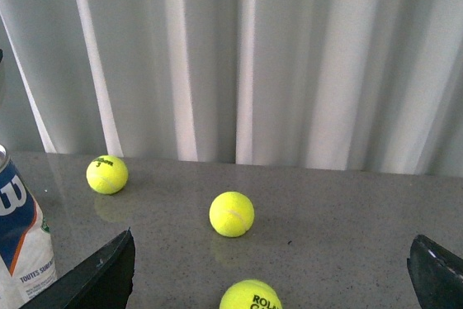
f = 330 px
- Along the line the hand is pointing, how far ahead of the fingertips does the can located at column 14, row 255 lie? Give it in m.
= 0.107
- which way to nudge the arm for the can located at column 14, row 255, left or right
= left
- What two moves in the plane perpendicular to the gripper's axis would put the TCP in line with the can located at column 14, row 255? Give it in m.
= left by 0.182; down by 0.114
